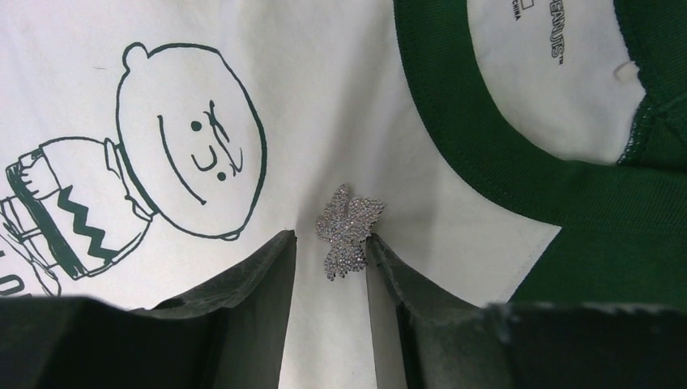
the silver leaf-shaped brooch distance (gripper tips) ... 0.6 in
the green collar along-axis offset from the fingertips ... 0.7 in
